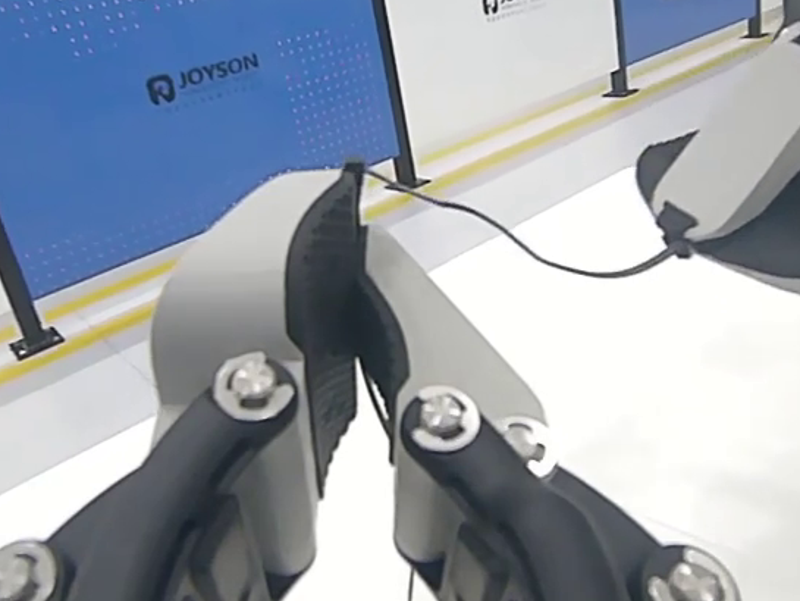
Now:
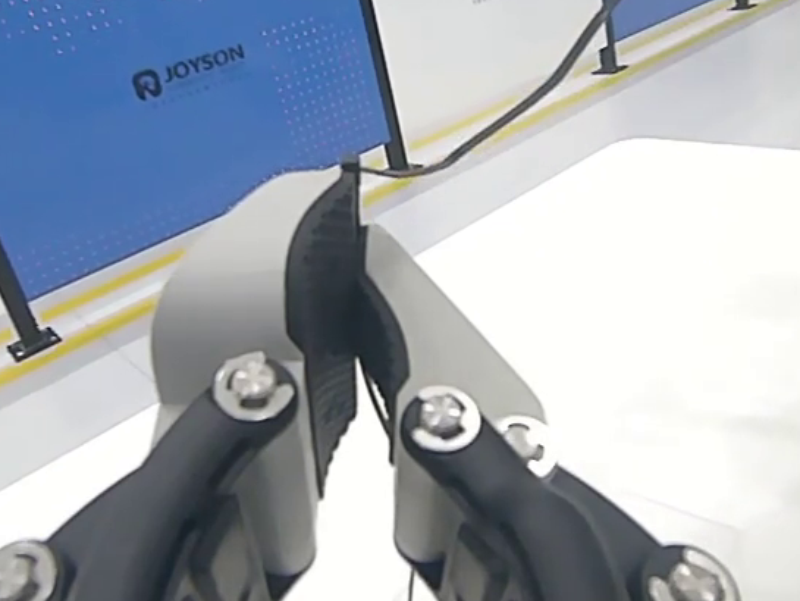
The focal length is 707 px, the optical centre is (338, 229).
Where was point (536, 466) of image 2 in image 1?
on the gripper
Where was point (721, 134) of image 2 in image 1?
hidden
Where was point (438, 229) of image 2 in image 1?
[449, 247]
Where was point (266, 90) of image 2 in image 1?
[277, 99]
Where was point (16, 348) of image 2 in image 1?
[19, 347]
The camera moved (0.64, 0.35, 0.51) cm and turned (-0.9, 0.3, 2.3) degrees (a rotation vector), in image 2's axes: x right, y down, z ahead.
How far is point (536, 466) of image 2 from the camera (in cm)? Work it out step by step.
In image 1: it moves with the camera, so can't triangulate
Estimated depth: about 8.3 cm
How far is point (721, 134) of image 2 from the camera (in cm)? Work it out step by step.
In image 1: hidden, so can't triangulate
Estimated depth: about 236.0 cm
